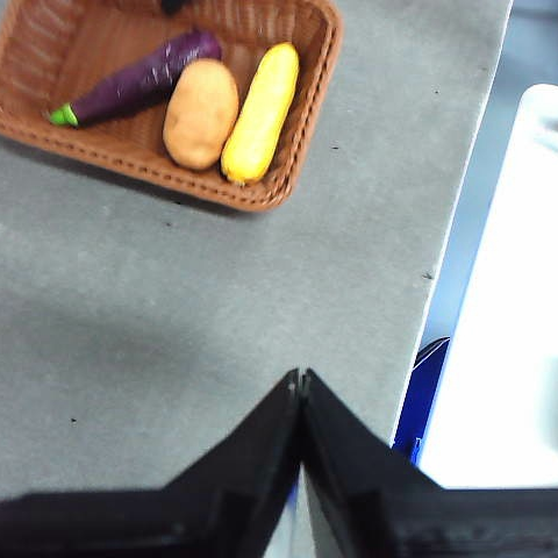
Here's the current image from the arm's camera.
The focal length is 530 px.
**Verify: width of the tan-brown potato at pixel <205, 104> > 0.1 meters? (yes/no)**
No.

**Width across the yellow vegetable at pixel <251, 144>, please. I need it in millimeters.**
39 millimeters.

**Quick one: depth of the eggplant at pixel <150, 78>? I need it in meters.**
0.50 meters.

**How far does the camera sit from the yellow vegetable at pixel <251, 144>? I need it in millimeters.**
461 millimeters.

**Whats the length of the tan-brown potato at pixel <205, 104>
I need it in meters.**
0.11 meters.

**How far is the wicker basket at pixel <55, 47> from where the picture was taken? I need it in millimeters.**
535 millimeters.

